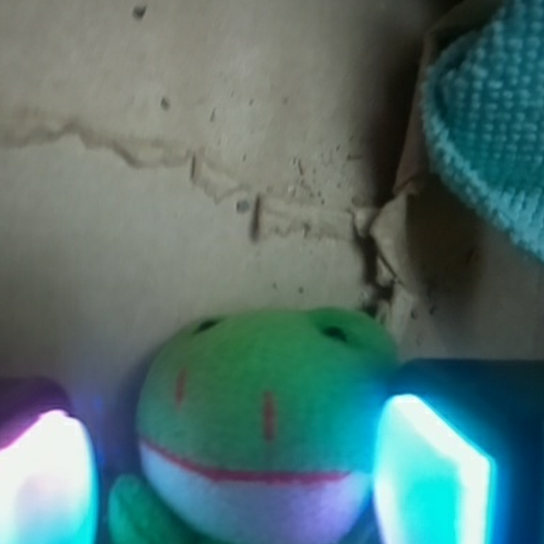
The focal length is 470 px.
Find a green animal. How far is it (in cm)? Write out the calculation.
Location: (259, 403)
Edges: (140, 440), (375, 440)
Apparent size = 375 - 140 = 235 px
Physical size ≈ 3.5 cm
Distance from the camera = focal length * physical size / apparent size = 470 * 3.5 / 235 = 7.0 cm
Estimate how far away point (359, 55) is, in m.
0.10
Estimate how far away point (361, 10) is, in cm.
10.5
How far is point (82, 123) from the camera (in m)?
0.08
